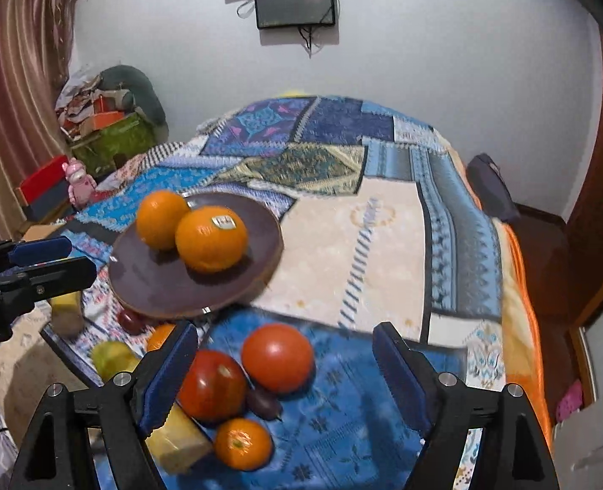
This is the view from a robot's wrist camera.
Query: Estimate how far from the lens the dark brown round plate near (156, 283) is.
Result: 9.1 inches.
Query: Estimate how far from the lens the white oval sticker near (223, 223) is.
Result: 8.7 inches.
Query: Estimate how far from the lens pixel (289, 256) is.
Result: 10.2 inches.
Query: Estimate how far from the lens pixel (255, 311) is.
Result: 8.4 inches.
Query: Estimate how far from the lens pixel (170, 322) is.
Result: 7.7 inches.
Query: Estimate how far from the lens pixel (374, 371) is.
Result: 6.7 inches.
